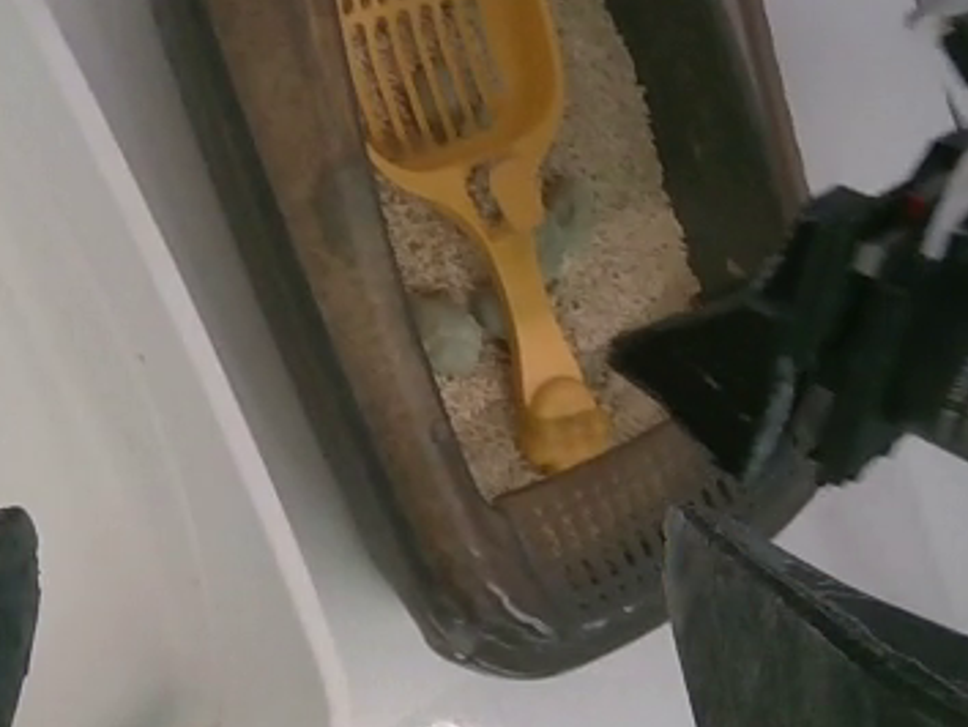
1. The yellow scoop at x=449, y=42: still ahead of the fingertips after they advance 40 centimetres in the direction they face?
No
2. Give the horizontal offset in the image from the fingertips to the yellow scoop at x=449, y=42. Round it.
Right 4 centimetres
